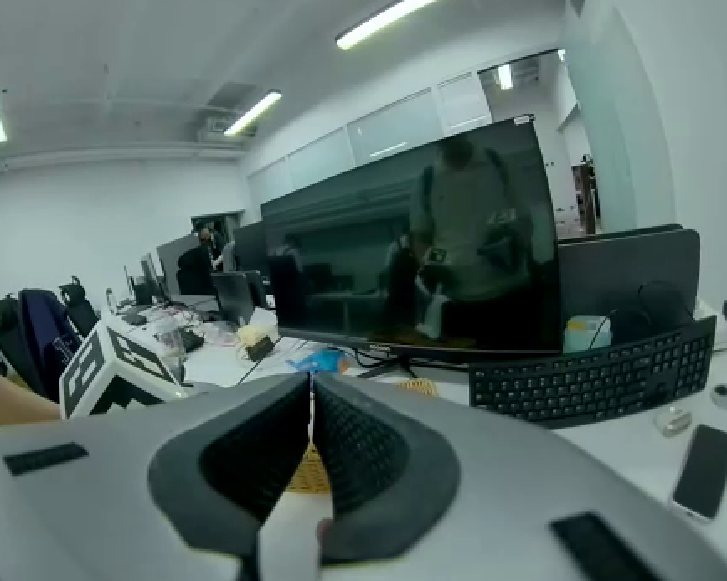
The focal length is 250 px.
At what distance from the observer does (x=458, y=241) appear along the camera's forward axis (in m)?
0.393

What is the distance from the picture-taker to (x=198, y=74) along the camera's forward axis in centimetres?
201.4

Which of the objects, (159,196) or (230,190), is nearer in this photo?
(159,196)

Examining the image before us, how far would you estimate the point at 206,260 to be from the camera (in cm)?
85.1

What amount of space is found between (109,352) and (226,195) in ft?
15.356

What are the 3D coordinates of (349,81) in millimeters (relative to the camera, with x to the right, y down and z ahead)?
(-77, -2580, 2485)

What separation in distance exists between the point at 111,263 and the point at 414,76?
4.593 m

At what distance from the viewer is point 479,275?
1.277ft

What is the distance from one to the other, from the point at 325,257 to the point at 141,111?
162.33 inches

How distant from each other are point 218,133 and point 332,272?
407.6cm

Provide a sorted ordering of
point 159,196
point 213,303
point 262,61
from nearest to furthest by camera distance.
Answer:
point 213,303 → point 262,61 → point 159,196

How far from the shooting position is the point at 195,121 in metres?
2.936

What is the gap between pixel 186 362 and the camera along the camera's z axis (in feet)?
2.546

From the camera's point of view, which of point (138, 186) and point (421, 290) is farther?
point (138, 186)

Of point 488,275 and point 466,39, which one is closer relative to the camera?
point 488,275

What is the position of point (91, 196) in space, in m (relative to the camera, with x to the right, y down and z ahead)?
(-3.671, -1.151, 2.042)

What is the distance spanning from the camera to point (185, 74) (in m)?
1.902

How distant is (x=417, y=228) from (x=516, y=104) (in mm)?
2816

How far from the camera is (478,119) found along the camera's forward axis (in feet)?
7.091

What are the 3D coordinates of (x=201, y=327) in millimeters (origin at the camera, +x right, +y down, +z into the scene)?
(-765, 202, 1063)

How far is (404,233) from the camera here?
43.4 cm

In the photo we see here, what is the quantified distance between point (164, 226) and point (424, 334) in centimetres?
414.1

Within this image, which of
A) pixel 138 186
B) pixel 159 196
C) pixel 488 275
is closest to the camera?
pixel 488 275
